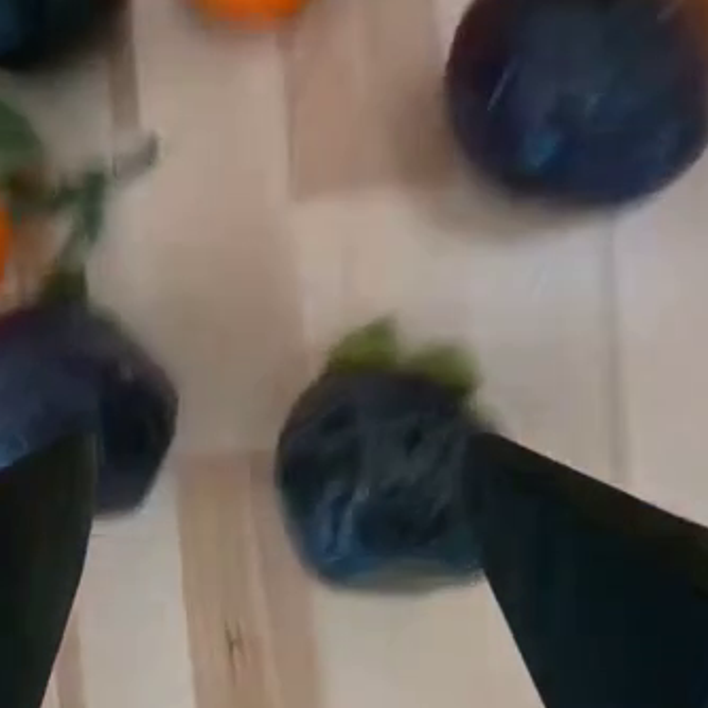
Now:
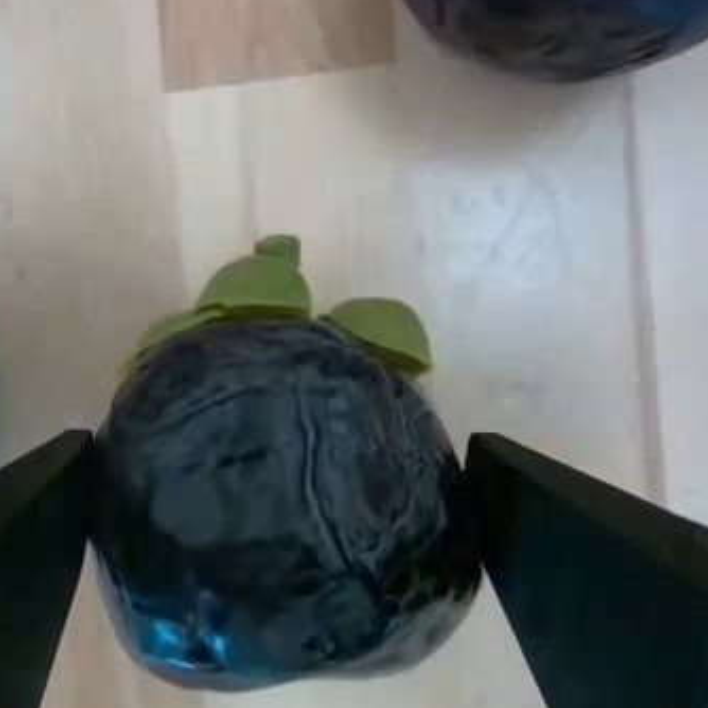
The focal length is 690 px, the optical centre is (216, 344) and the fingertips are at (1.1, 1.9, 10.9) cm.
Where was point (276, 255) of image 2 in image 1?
[383, 327]
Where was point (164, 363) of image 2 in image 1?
[339, 405]
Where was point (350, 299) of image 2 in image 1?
[423, 347]
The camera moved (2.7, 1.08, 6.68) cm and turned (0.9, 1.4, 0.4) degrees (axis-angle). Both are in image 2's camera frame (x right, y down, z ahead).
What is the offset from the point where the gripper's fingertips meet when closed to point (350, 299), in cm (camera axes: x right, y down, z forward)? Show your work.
In image 1: (423, 347)
Lens distortion: small
Without the rotation = (423, 347) rotated by (-0.9, -1.4, -0.4) degrees = (405, 356)
Shift in y = 356 - 299 = 57 px
Pixels from centre = 356 - 344 = 12 px
Depth = (focal length · move down - pixels from centre · move ahead) / shift = (690 · 1.08 - 12 · 6.68) / 57 = (745.2 - 80.16) / 57 = 665.04 / 57 = 11.7 cm
Right of the camera = (x - centre x) · depth / focal length = (350 - 216) · 11.7 / 690 = 2.3 cm
Down from the camera = (y - centre y) · depth / focal length = (299 - 344) · 11.7 / 690 = -0.8 cm
From the fingertips = (right, down, depth) - fingertips = (2.3, -0.8, 11.7) - (1.1, 1.9, 10.9) = (1.2, -2.7, 0.8) cm
Between the fingers? no
